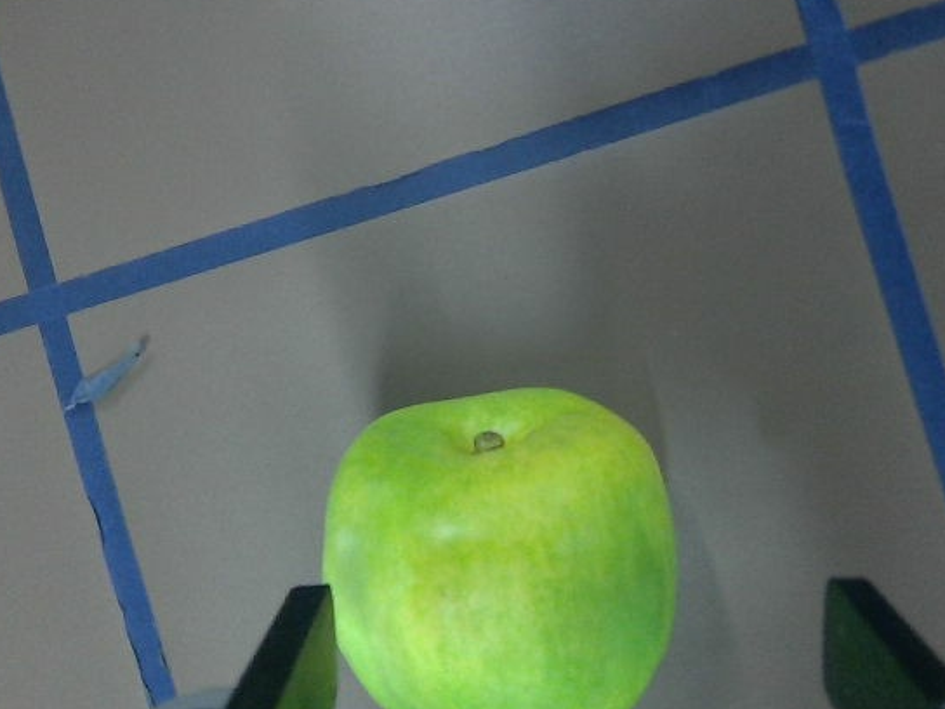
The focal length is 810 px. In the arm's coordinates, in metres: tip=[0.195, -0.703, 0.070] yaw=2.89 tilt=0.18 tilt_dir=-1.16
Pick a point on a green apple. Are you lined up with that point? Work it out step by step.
Green apple: pixel (501, 549)
Spot straight below the gripper: (574, 597)
Gap right in the picture: about -0.015 m
Gap up in the picture: about 0.010 m
Picture right, in the arm's axes = (cos(yaw), sin(yaw)) = (cos(2.89), sin(2.89)) = (-0.969, 0.249)
Picture up, in the arm's axes = (-sin(yaw), cos(yaw)) = (-0.249, -0.969)
Move = gap right * picture right + gap up * picture up = -0.015 * (-0.969, 0.249) + 0.010 * (-0.249, -0.969) = (0.012, -0.013) m
Goal = tip + move = (0.195, -0.703) + (0.012, -0.013) = (0.207, -0.716) m
Distance to move = sqrt(0.012^2 + (-0.013)^2) = 0.018 m
Lined up (within 0.02 m)? 0.018 < 0.02, so yes
